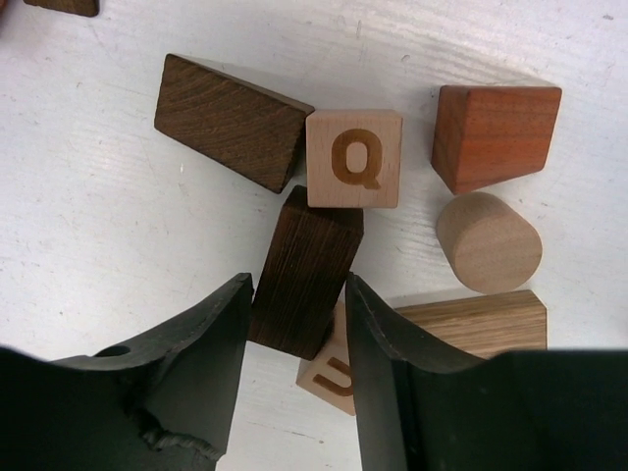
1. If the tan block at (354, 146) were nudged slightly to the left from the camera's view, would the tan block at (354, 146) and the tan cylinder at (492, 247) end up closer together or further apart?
further apart
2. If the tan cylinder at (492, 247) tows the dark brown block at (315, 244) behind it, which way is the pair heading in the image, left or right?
right
